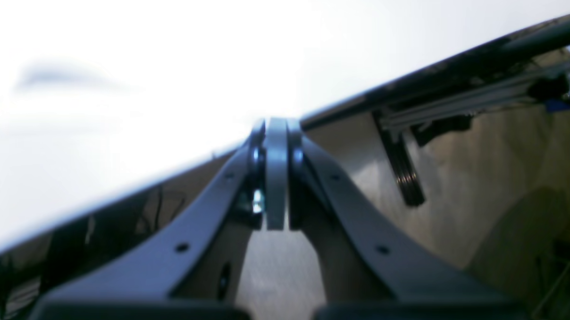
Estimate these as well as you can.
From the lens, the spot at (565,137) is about 1673 mm away.
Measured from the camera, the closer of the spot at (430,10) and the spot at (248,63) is the spot at (248,63).
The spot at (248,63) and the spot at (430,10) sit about 167 mm from each other.
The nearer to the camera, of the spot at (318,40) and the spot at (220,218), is the spot at (220,218).
